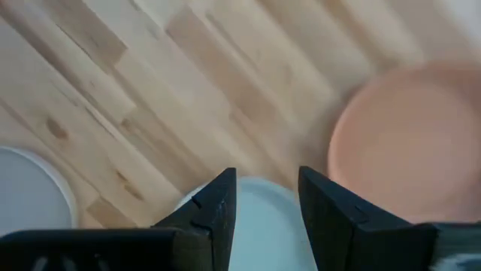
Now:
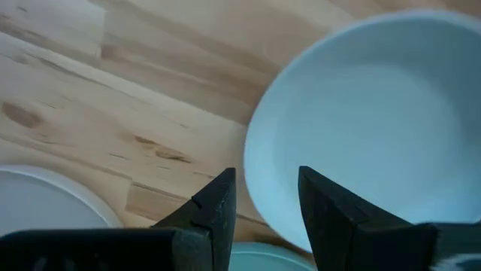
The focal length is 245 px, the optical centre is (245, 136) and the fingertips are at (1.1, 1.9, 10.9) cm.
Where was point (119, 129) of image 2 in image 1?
[109, 164]
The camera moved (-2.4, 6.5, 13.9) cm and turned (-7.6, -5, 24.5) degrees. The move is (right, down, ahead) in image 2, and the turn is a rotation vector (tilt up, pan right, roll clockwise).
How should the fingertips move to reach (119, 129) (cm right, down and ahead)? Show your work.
Same point in image 1: (109, 164)
Lens distortion: small
Without the rotation = (109, 164) rotated by (7.6, 5, -24.5) degrees = (153, 178)
Parallax in y = 178 - 129 = 49 px
Pixels from centre = 178 - 136 = 42 px
Depth = (focal length × move down - pixels from centre × move ahead) / parallax = (245 × 6.5 - 42 × 13.9) / 49 = (1592.5 - 583.8) / 49 = 1008.7 / 49 = 20.6 cm
Right of the camera = (x - centre x) × depth / focal length = (119 - 245) × 20.6 / 245 = -10.6 cm
Down from the camera = (y - centre y) × depth / focal length = (129 - 136) × 20.6 / 245 = -0.6 cm
From the fingertips = (right, down, depth) - fingertips = (-10.6, -0.6, 20.6) - (1.1, 1.9, 10.9) = (-11.7, -2.5, 9.7) cm
Between the fingers? no
